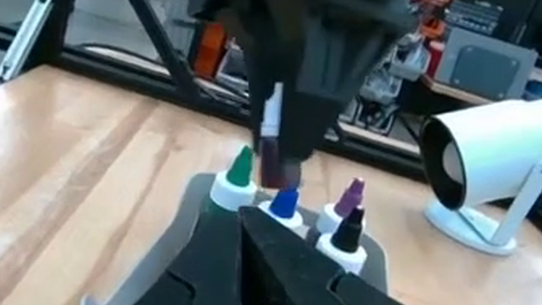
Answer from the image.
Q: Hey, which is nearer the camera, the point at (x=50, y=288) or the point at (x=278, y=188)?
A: point at (x=278, y=188)
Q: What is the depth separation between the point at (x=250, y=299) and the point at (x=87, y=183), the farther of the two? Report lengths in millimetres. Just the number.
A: 369
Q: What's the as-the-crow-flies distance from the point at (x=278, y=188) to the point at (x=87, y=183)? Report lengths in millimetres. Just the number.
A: 272
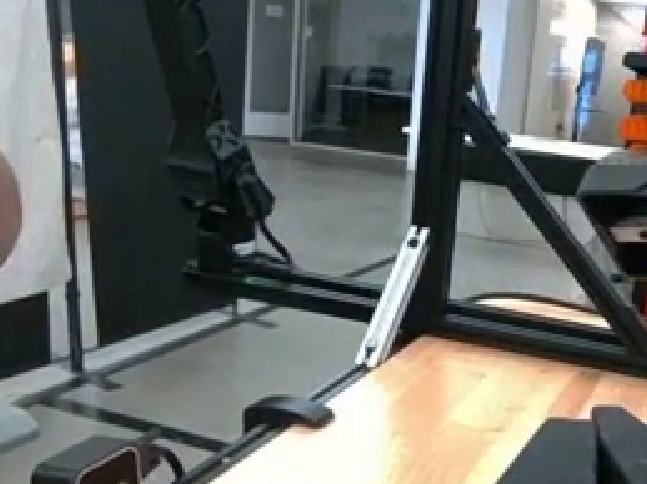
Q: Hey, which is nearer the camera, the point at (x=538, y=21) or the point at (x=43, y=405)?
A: point at (x=43, y=405)
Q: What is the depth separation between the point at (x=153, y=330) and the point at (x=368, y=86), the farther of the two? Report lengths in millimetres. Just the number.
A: 1847
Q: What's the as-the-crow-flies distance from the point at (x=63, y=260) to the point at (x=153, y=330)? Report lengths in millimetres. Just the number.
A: 512
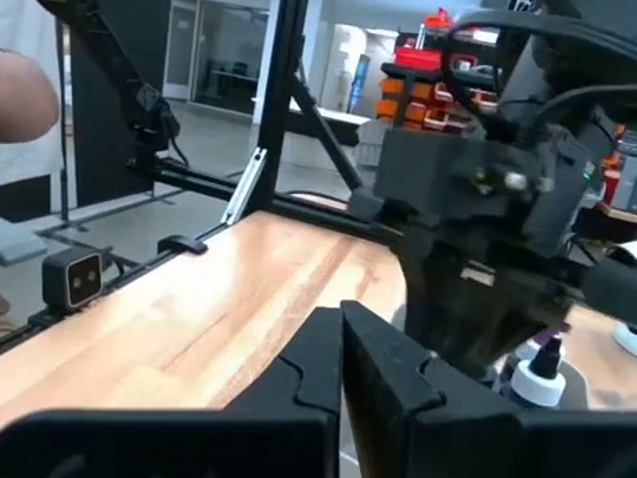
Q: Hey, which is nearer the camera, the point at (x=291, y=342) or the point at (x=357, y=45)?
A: point at (x=291, y=342)
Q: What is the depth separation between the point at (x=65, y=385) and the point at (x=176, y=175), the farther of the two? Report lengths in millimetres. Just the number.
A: 523
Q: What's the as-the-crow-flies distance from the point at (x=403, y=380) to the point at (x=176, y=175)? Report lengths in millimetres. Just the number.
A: 830
